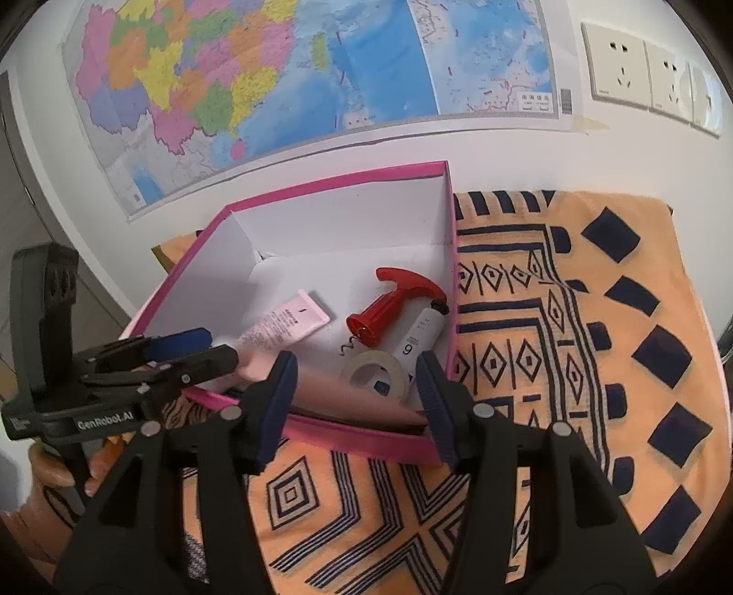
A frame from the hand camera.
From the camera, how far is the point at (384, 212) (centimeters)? around 30.1 centimeters
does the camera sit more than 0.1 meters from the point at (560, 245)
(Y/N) Y
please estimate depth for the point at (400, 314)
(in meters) around 0.262 meters
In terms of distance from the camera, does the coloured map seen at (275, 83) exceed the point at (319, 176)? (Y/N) N
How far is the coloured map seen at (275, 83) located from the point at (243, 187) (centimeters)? around 17.9 centimeters
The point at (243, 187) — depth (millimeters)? around 394 millimeters
